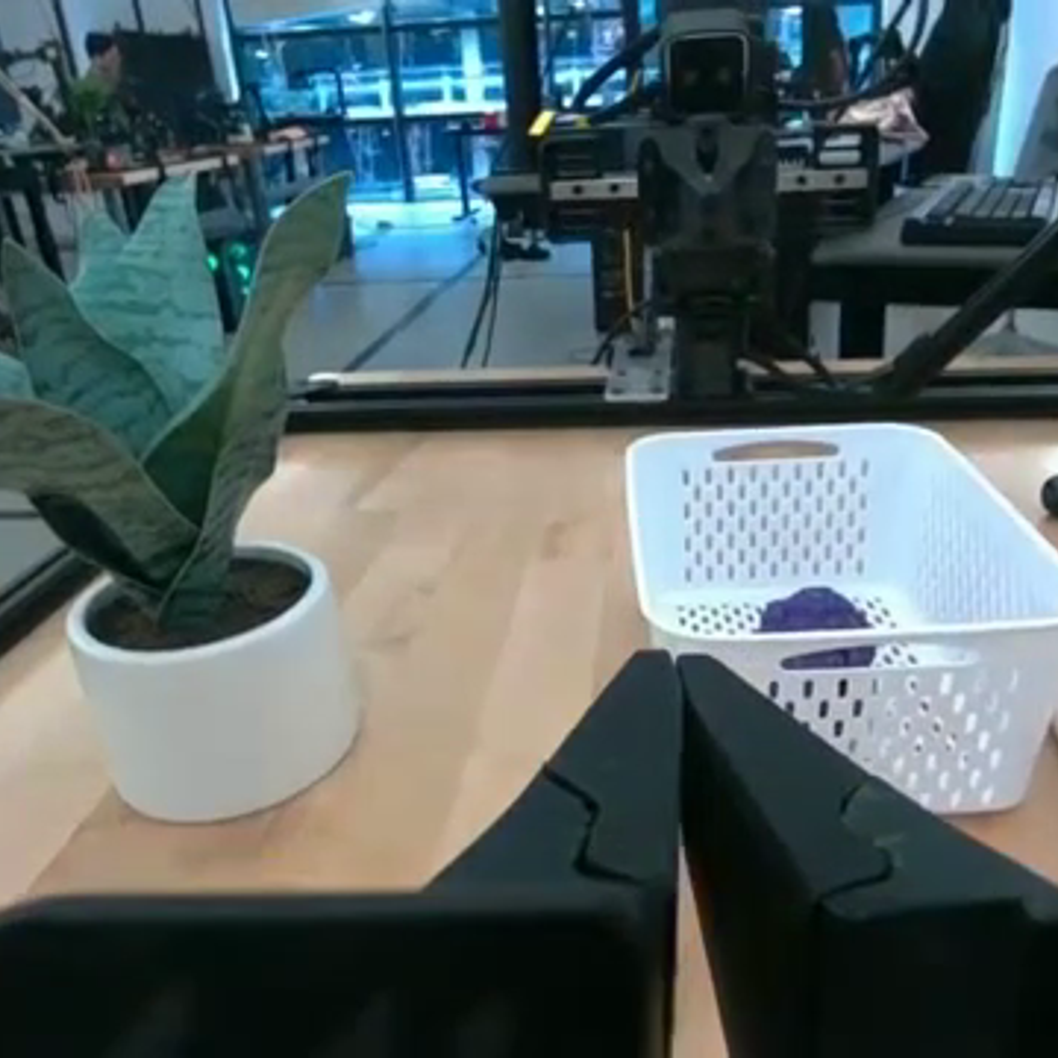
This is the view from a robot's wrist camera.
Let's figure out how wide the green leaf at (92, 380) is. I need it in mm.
My estimate is 27 mm.
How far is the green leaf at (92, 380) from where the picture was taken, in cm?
Around 31.4 cm.
